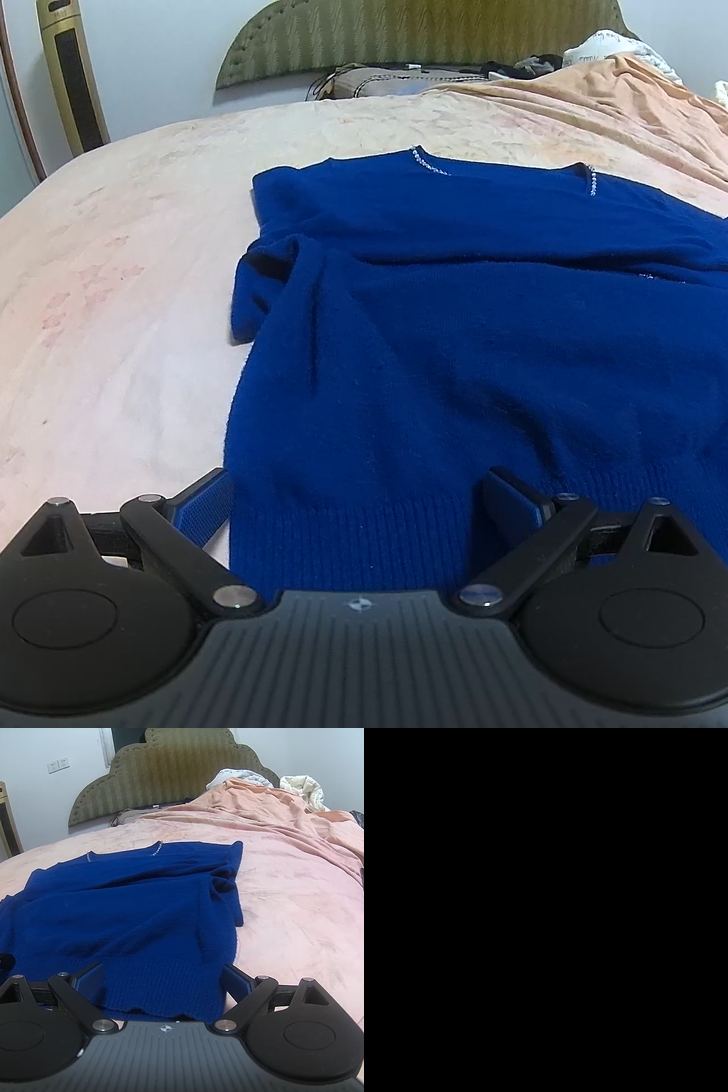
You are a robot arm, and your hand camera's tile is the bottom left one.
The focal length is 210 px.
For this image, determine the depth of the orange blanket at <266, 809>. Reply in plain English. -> I'd say 24.6 inches.
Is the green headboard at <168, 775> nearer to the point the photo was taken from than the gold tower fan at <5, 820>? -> No.
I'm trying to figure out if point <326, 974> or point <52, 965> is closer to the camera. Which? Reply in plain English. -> The closer one is point <326, 974>.
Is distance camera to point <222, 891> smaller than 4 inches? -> No.
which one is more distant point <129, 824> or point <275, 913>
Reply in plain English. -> Point <129, 824> is further.
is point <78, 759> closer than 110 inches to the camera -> Yes.
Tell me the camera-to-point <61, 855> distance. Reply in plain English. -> Estimated at 21.7 inches.
